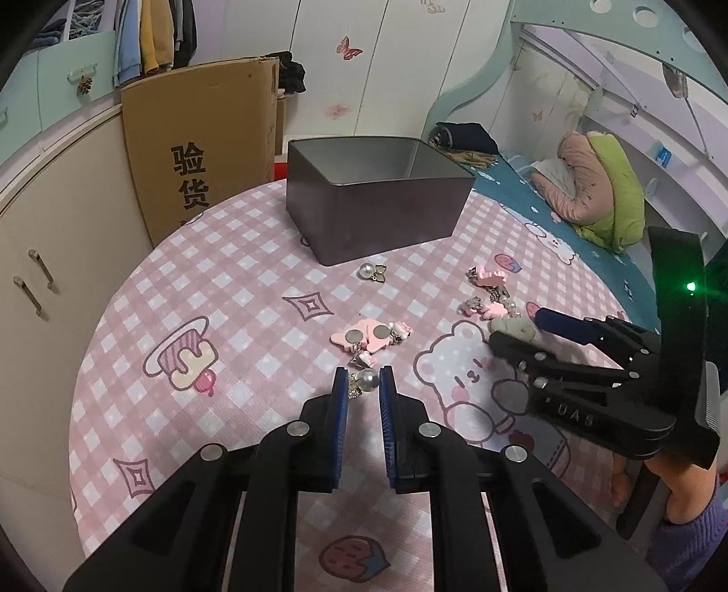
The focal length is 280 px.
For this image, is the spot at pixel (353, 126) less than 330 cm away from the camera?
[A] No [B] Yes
[B]

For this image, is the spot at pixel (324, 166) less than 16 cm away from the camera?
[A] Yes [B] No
[B]

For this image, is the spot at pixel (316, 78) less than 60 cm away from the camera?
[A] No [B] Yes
[A]

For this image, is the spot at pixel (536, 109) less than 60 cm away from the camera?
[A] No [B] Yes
[A]

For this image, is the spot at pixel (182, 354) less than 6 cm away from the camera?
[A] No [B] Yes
[A]

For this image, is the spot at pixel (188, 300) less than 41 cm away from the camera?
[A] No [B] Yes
[B]

